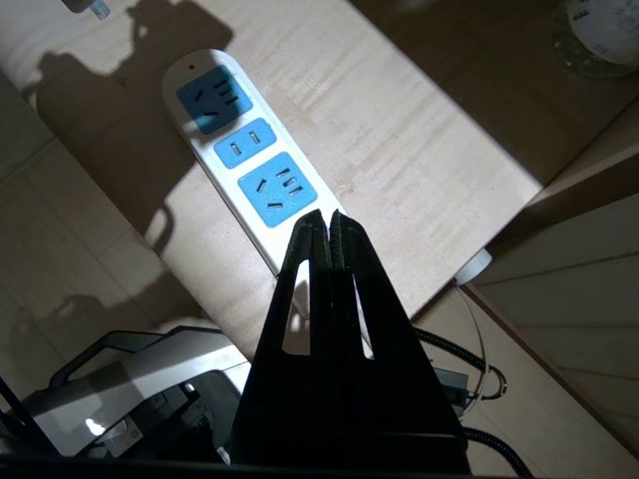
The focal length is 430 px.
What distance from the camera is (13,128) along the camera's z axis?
108.5 cm

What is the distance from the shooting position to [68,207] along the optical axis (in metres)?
1.04

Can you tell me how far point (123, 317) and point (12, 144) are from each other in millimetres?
573

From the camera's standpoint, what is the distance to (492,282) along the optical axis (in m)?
0.94

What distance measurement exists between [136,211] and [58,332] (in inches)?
35.67

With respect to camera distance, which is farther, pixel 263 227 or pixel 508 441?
pixel 508 441

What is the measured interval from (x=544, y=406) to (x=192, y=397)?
84.0 cm

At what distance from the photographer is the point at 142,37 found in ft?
0.97

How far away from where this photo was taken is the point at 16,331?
3.236 ft

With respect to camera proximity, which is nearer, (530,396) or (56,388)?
(56,388)

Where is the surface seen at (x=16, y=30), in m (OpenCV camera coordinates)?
(-0.224, -0.155, 0.300)

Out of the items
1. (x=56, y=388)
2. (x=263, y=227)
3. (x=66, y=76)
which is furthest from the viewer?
(x=56, y=388)

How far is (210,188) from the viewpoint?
0.27 metres

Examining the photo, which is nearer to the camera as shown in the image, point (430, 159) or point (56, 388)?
point (430, 159)

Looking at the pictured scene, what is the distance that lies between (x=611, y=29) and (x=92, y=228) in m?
1.07

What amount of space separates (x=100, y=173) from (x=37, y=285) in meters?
0.93

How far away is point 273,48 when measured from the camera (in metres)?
0.29

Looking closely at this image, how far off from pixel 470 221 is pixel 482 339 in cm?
90.9

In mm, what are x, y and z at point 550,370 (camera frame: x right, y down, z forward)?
(542, 311, 1048)

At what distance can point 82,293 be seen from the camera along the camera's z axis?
996 mm

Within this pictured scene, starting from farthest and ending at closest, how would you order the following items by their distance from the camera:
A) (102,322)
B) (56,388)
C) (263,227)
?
1. (102,322)
2. (56,388)
3. (263,227)

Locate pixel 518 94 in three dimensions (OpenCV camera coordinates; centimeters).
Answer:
(12.9, -9.4, 28.9)

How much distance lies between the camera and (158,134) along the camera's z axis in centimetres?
27.9
